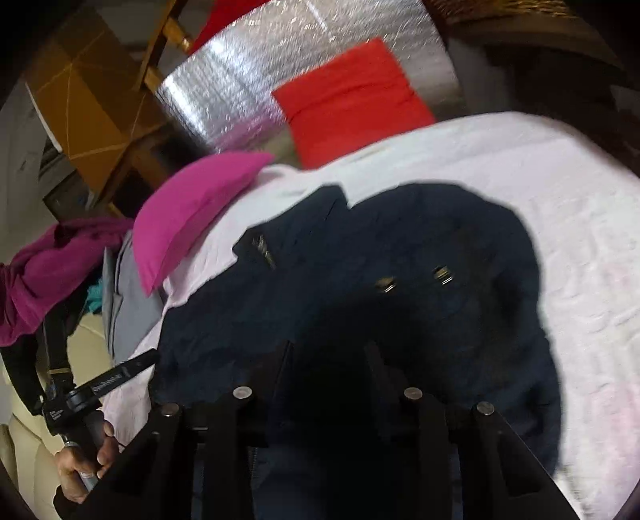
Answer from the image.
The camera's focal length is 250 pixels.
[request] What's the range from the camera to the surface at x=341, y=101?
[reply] 54.5 cm
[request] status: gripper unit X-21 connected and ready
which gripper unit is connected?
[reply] X-21
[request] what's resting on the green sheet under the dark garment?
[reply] the sheet under the dark garment is white, not green, and the garment is lying on it.
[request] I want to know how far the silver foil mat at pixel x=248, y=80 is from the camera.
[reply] 60.0 cm
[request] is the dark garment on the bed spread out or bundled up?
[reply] spread out
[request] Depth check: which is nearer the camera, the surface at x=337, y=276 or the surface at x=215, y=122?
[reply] the surface at x=337, y=276
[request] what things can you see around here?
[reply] dark garment, white bedding, pink and red cushions, shiny silver sheet, piled clothes, a hand holding a black device, gripper
